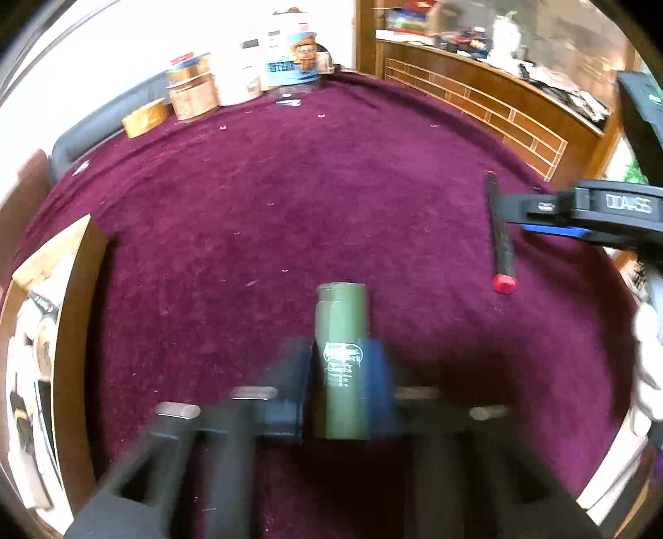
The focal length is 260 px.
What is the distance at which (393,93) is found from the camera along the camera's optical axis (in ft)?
1.045

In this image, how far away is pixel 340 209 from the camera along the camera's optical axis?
0.619ft

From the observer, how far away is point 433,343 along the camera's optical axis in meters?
0.130

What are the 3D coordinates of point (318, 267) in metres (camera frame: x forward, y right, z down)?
(0.159, -0.009, -0.009)

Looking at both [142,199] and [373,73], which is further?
[373,73]

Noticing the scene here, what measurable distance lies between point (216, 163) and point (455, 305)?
26.5 centimetres

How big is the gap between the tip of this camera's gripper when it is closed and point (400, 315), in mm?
43

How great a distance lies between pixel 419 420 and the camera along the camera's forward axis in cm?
6.6

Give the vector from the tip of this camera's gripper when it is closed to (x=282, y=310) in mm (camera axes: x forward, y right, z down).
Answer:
(13, -29, -18)

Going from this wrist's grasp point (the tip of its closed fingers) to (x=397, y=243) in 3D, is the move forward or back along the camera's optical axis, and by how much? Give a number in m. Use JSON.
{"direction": "forward", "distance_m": 0.039}

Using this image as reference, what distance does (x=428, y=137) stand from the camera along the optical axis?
0.267 m

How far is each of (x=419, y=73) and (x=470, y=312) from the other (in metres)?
1.157

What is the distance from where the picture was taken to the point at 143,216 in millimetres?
198

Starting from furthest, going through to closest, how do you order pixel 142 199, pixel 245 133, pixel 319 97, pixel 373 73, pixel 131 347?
pixel 373 73
pixel 319 97
pixel 245 133
pixel 142 199
pixel 131 347

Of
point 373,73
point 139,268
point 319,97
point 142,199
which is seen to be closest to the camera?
point 139,268

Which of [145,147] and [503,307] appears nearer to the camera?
[503,307]

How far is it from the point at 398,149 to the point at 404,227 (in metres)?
0.125

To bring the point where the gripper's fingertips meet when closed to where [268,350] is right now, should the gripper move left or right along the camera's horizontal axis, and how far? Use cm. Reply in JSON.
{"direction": "left", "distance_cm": 3.4}

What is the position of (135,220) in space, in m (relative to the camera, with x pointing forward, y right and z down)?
(0.195, -0.199, -0.061)

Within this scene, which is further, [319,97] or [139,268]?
[319,97]

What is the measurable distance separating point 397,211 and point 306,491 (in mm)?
191

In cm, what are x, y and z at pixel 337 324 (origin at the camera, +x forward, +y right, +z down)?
(11.5, 0.2, 2.0)

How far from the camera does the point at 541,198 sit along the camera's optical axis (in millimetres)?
98

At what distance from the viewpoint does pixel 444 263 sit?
16.0 cm

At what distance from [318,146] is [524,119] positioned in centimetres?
77.8

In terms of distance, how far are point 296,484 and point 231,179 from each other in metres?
0.245

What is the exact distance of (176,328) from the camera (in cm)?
13.5
